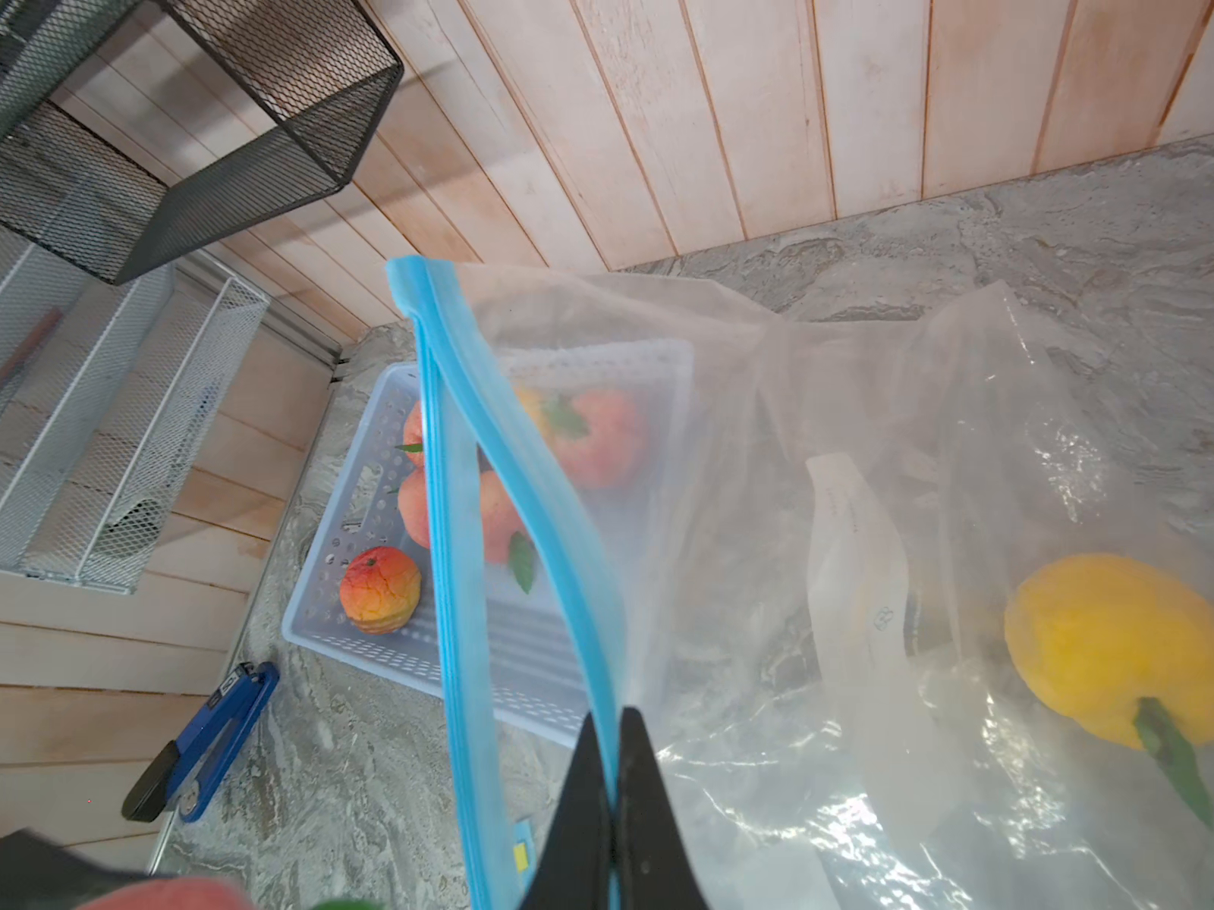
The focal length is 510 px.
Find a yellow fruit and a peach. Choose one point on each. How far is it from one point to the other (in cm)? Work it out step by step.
Yellow fruit: at (1114, 636), depth ~ 24.8 cm
Peach: at (381, 585), depth ~ 45.2 cm
Difference in the image plane ~ 45.3 cm
Depth difference = 45.2 - 24.8 = 20.4 cm
Straight-line distance = sqrt(difference in the image plane**2 + depth difference**2) = sqrt(45.3**2 + 20.4**2) = 49.7 cm
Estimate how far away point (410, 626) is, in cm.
49.2
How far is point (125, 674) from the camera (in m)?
0.57
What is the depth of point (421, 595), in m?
0.50
